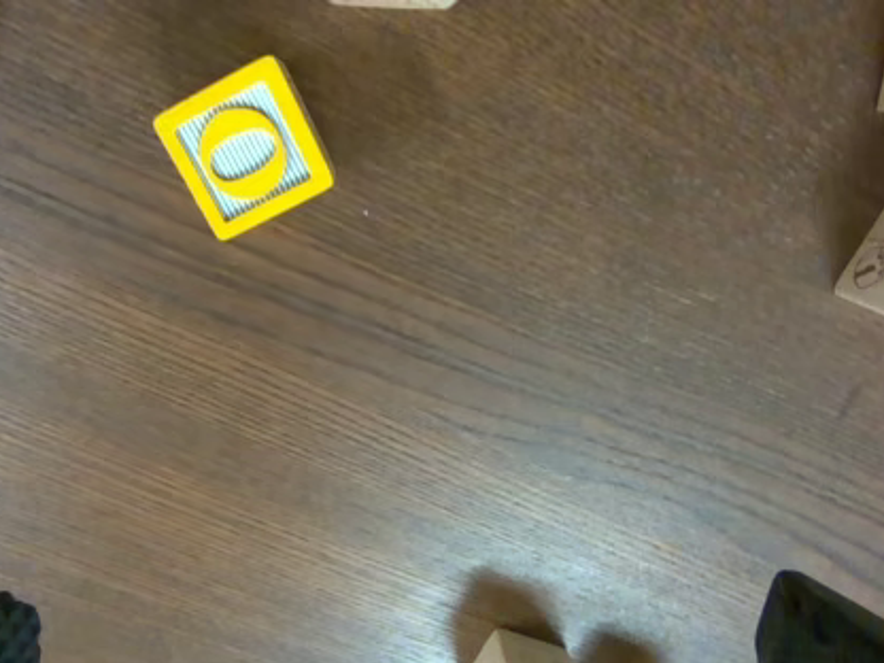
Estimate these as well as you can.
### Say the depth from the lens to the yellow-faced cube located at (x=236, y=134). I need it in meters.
0.151 meters, roughly.

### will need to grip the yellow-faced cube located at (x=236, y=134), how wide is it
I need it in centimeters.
Close to 3.0 centimeters.

